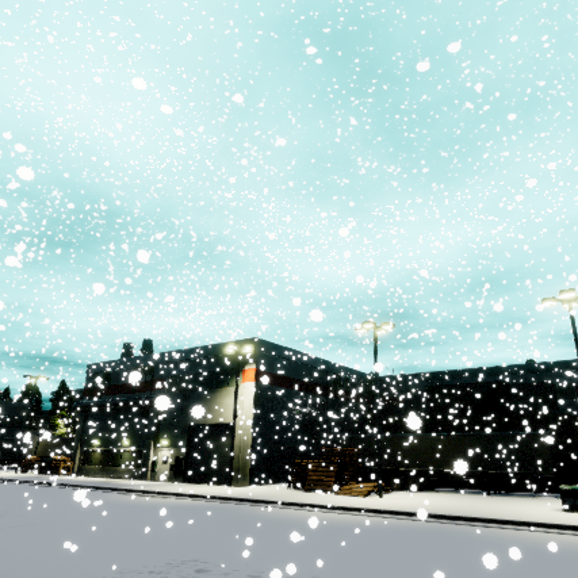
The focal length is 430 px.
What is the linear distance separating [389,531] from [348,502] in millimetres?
6368

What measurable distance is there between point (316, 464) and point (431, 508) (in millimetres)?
9696

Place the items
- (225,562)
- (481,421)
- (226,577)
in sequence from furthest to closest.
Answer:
1. (481,421)
2. (225,562)
3. (226,577)

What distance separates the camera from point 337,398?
4319 centimetres

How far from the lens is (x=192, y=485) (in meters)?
31.6

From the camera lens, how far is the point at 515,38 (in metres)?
10.2

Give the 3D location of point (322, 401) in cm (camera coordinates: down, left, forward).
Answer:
(1105, -339, 4086)

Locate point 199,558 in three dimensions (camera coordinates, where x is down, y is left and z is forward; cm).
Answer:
(725, 233, 1143)

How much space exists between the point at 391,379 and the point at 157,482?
27471 millimetres

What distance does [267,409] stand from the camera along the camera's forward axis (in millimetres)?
34112

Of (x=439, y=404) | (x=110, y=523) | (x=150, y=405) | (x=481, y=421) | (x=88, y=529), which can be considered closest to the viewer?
(x=88, y=529)

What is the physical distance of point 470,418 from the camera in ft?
110

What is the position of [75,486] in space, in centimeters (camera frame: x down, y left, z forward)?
(1451, 1527, 3193)

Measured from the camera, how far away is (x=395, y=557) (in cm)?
1132

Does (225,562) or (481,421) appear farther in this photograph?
(481,421)

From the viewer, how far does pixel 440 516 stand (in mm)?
17056

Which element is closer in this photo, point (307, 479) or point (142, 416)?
point (307, 479)

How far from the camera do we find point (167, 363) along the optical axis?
40.1 metres

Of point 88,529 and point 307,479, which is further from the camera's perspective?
point 307,479

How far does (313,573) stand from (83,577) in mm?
5191

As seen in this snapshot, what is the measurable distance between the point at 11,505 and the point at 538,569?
23959 millimetres

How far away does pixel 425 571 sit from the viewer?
9861mm

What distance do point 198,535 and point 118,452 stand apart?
2963cm
